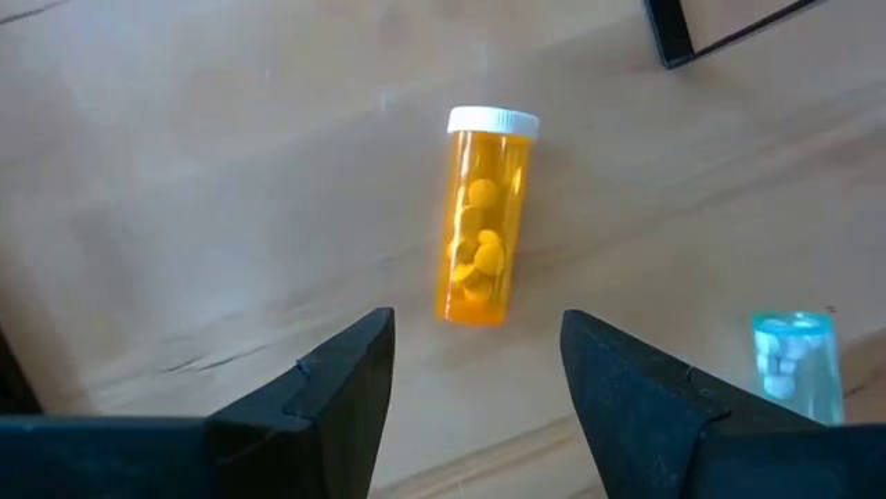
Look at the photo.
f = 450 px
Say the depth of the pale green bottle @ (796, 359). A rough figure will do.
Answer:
The photo places the pale green bottle @ (796, 359) at a depth of 0.16 m.
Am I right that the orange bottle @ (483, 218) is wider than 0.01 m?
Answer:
yes
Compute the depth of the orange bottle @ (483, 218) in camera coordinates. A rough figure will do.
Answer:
By my estimate, the orange bottle @ (483, 218) is 0.14 m from the camera.
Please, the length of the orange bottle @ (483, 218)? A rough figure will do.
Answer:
Lengthwise, the orange bottle @ (483, 218) comes in at around 0.07 m.
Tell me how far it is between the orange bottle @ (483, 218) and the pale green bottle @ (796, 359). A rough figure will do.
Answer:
Taking depth into account, the orange bottle @ (483, 218) and the pale green bottle @ (796, 359) are 0.12 m apart.
